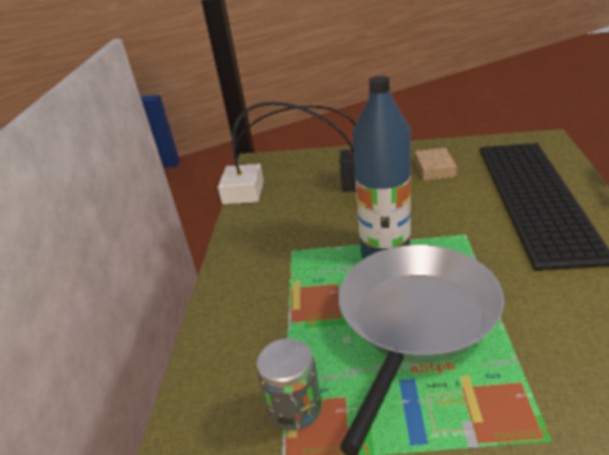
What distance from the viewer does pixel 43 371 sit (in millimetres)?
820

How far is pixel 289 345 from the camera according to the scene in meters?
0.633

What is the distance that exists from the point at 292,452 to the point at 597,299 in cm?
51.0

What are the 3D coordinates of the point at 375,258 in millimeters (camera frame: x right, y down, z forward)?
(117, 51, 850)

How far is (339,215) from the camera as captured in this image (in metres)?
1.043

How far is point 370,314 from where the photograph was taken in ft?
2.605

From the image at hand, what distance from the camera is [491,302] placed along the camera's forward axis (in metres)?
0.752

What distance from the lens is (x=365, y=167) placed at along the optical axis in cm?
79.5

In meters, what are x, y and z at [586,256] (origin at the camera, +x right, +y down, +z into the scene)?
(0.461, 0.048, 0.826)

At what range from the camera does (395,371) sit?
25.48 inches

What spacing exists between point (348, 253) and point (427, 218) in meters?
0.181

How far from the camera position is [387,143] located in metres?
0.761

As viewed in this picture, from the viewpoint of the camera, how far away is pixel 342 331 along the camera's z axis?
0.777 metres

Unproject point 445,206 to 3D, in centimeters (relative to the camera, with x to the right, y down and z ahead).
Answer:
(28.1, -4.2, 102.4)
